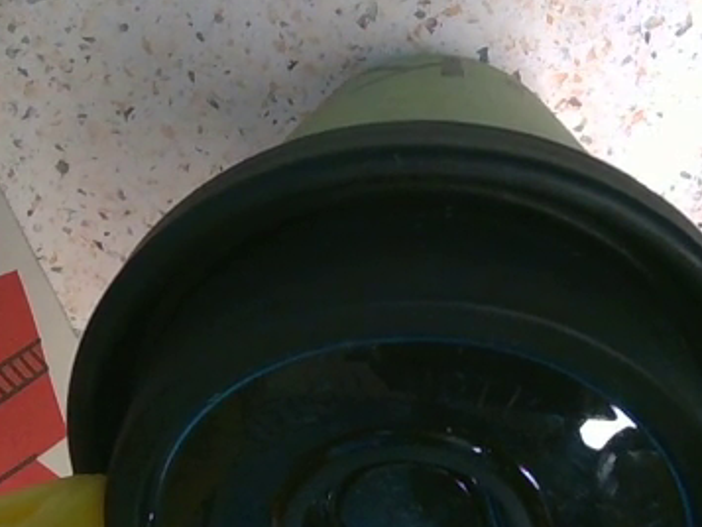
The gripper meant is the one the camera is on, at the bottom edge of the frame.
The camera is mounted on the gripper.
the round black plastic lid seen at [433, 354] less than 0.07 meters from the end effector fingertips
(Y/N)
Y
